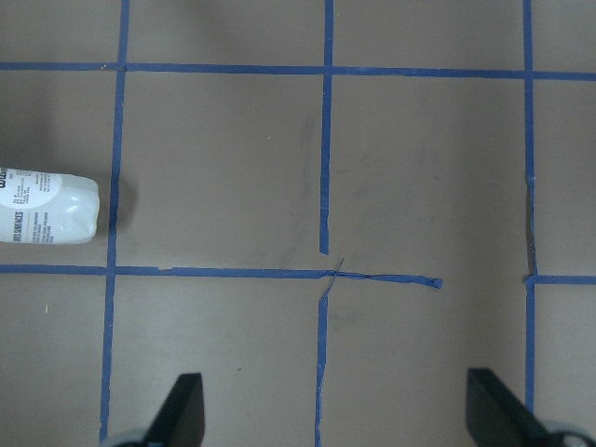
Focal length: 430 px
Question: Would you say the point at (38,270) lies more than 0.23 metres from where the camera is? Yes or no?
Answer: yes

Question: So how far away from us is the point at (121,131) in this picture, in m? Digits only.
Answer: 0.503

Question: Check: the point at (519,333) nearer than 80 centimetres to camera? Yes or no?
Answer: yes

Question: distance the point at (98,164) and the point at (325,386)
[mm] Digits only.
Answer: 366

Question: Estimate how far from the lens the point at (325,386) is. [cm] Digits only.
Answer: 49.1

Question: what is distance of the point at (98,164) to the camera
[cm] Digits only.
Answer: 50.1

